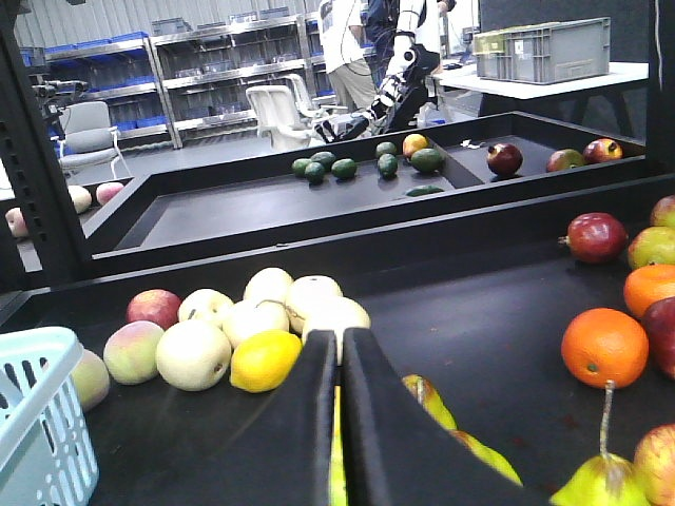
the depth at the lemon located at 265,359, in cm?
I'd estimate 59.2 cm.
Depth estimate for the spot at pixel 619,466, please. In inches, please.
13.2 in.
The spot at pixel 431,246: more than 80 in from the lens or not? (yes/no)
no
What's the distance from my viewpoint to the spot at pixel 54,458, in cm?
Depth: 43.9 cm.
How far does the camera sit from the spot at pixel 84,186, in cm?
Approximately 161.0 cm.
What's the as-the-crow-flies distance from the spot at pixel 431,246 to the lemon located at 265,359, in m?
roughly 0.394 m
